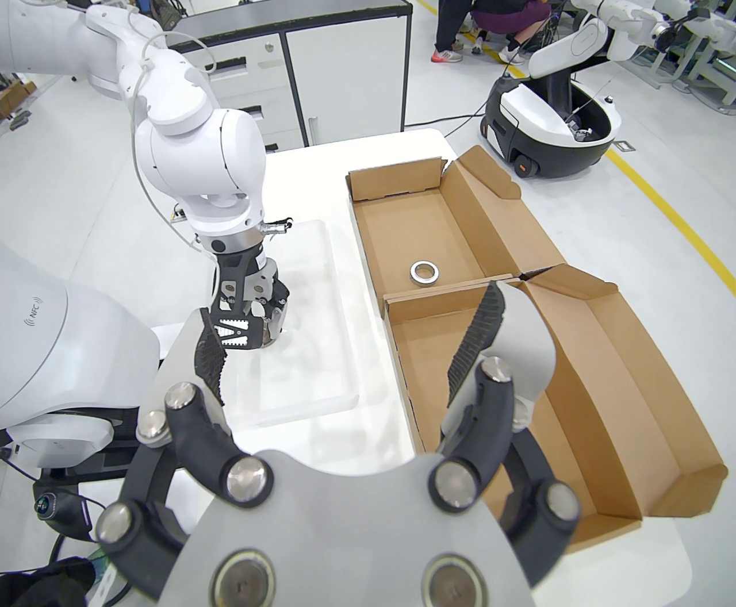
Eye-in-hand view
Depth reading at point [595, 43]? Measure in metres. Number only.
1.09
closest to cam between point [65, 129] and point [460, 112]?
point [460, 112]
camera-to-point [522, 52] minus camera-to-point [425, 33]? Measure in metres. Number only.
-0.48
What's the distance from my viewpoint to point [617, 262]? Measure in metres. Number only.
1.28
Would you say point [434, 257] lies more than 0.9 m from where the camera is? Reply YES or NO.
NO
